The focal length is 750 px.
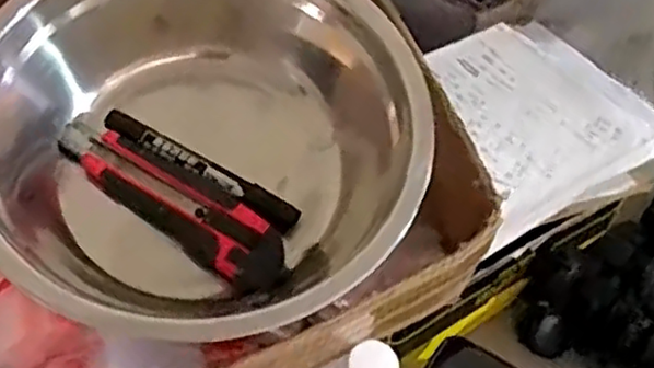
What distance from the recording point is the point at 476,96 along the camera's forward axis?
0.752 m

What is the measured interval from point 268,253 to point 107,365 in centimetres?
10.5

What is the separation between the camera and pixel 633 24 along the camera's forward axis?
844mm

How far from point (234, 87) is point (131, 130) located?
7.0 centimetres

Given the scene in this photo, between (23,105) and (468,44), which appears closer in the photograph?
(23,105)

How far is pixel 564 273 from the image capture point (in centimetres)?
69.4

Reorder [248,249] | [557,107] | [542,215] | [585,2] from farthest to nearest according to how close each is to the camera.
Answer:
[585,2] → [557,107] → [542,215] → [248,249]

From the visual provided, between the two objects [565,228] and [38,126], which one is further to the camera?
[565,228]

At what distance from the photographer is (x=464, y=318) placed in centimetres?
70.3

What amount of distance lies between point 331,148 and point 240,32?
0.093m

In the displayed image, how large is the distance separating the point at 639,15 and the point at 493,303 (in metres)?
0.368

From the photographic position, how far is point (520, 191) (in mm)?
671

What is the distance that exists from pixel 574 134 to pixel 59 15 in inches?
19.69

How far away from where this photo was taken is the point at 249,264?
0.424 meters

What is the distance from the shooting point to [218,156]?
49.2 cm

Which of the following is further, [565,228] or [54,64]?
[565,228]

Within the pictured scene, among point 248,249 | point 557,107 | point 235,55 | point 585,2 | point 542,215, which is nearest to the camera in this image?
point 248,249

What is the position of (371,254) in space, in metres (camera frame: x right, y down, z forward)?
(0.022, 0.035, 0.377)

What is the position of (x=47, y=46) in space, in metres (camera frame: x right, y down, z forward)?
(-0.164, -0.080, 0.441)

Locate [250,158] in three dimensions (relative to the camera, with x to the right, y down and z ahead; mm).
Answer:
(-50, -17, 492)

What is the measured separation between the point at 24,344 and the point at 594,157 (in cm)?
53.1

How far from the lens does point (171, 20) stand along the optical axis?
46.0 cm

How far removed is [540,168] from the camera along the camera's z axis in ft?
2.271
